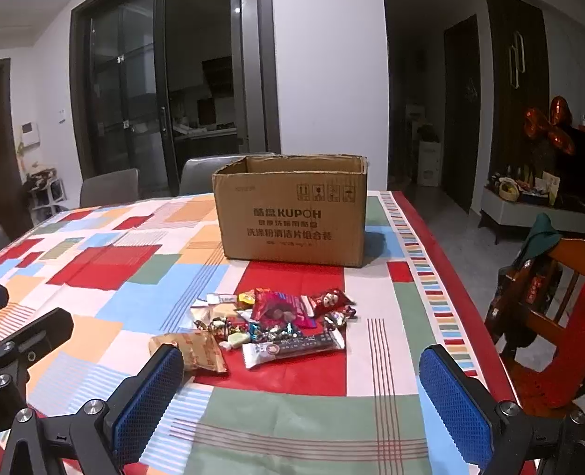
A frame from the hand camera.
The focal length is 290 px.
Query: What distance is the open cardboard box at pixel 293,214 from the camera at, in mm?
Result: about 427 millimeters
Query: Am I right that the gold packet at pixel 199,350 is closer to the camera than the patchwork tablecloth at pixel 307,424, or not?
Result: nope
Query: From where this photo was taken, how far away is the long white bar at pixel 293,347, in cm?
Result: about 28.3 centimeters
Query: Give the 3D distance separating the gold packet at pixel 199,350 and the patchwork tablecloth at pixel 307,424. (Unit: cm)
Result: about 13.2 centimeters
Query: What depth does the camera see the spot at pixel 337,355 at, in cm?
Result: about 28.9 centimeters
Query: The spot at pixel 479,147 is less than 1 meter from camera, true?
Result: nope
